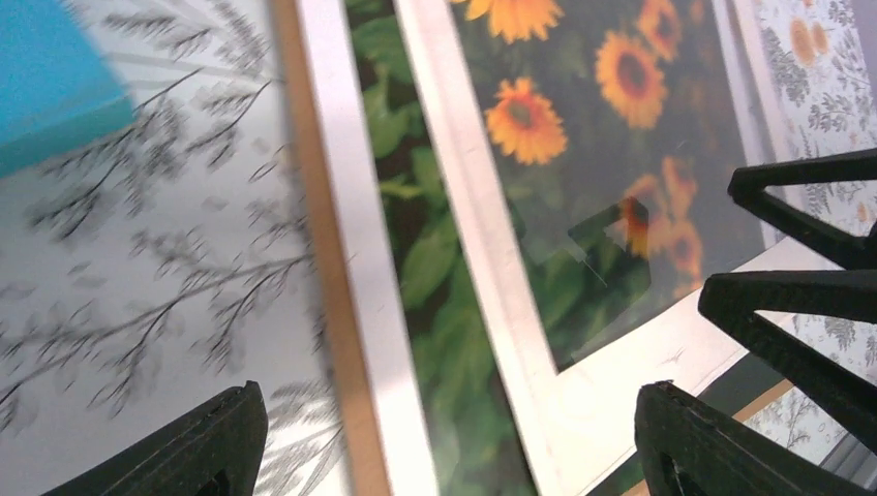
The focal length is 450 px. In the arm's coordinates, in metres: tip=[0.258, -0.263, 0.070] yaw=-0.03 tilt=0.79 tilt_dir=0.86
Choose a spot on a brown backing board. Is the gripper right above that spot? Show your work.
Brown backing board: pixel (342, 328)
Going straight down, the gripper lands at: (352, 377)
Error right in the picture ~ -0.003 m
Error up in the picture ~ 0.016 m
Picture right, in the arm's axes = (cos(yaw), sin(yaw)) = (cos(-0.03), sin(-0.03)) = (1.000, -0.030)
Picture up, in the arm's axes = (-sin(yaw), cos(yaw)) = (0.030, 1.000)
Move = error right * picture right + error up * picture up = -0.003 * (1.000, -0.030) + 0.016 * (0.030, 1.000) = (-0.003, 0.016) m
Target = tip + move = (0.258, -0.263) + (-0.003, 0.016) = (0.255, -0.247) m
Length of the move = sqrt((-0.003)**2 + 0.016**2) = 0.016 m
Lined up (within 0.02 m)? 0.016 < 0.02, so yes
